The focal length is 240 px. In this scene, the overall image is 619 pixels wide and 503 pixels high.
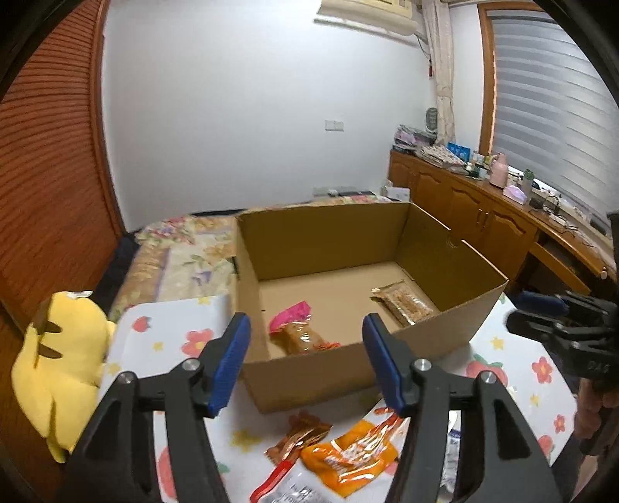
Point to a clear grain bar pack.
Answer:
(404, 304)

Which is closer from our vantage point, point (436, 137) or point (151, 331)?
point (151, 331)

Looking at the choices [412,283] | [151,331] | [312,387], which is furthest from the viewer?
[412,283]

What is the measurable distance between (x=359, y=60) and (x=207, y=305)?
2125mm

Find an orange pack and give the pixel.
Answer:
(348,461)

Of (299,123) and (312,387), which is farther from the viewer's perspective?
(299,123)

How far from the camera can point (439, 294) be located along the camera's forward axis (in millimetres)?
301

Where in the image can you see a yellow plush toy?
(58, 372)

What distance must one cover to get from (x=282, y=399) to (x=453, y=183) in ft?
5.402

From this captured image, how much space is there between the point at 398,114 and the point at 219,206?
5.948 ft

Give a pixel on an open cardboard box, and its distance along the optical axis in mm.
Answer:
(445, 325), 188 mm

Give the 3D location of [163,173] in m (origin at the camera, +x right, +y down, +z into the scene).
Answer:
(-1.172, -0.668, 1.589)

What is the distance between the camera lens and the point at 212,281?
77.1 cm

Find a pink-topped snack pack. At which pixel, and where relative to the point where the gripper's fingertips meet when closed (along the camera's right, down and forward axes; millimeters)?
[296, 329], offset (-12, 48, 129)

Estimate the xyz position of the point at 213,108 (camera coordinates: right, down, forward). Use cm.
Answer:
(-70.8, -110.5, 143.9)

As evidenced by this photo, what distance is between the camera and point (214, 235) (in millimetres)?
1040

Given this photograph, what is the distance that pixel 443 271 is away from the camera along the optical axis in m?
0.290

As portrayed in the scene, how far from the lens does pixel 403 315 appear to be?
0.294 metres

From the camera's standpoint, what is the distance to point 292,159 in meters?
1.843

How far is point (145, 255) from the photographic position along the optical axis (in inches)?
31.80

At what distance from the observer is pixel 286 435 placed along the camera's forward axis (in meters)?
0.180

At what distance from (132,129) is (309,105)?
144.8 centimetres
